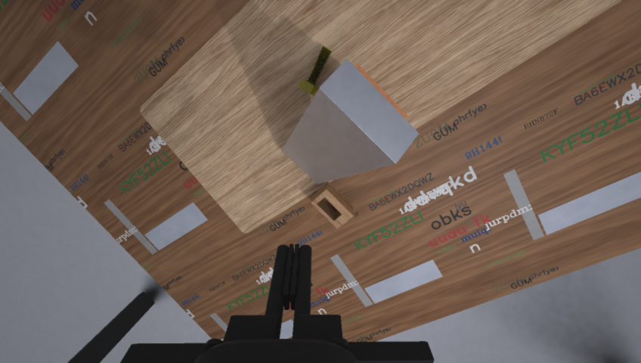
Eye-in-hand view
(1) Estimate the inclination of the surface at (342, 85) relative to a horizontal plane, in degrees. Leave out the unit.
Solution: 33
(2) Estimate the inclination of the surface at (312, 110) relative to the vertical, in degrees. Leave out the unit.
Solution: 33
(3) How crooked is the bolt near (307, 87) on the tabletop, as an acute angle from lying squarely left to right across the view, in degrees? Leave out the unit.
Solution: 62
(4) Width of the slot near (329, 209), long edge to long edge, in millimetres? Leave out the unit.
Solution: 18
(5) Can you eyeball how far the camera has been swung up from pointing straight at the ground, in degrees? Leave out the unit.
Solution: 20
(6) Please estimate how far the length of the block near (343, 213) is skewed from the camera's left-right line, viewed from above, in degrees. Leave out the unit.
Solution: 45
